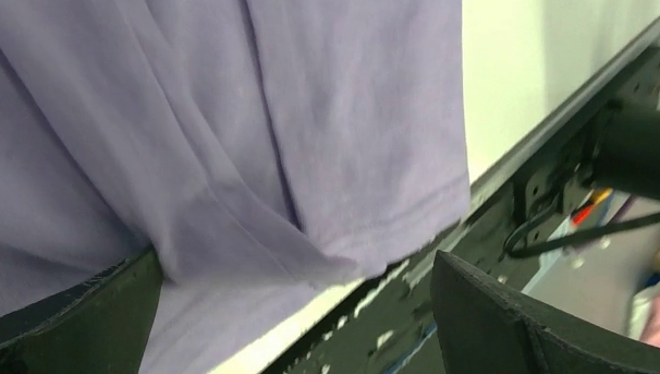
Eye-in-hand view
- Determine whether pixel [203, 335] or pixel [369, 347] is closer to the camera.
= pixel [203, 335]
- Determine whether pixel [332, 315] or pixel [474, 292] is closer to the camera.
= pixel [474, 292]
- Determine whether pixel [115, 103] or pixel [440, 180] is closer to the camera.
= pixel [115, 103]
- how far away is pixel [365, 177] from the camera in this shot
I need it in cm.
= 20.3
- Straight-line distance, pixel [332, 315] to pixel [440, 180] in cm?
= 8.3
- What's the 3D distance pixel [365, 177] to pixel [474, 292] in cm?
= 9.5
